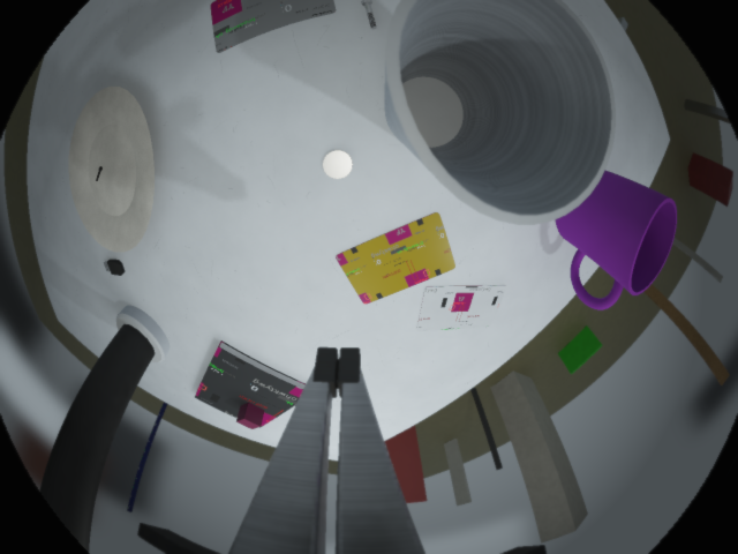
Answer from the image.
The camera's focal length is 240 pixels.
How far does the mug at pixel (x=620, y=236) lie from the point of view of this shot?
100 millimeters.
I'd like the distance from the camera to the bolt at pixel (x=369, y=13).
89 millimeters.
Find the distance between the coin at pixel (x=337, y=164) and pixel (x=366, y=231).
53 millimeters.
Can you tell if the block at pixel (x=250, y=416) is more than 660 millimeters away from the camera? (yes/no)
No.
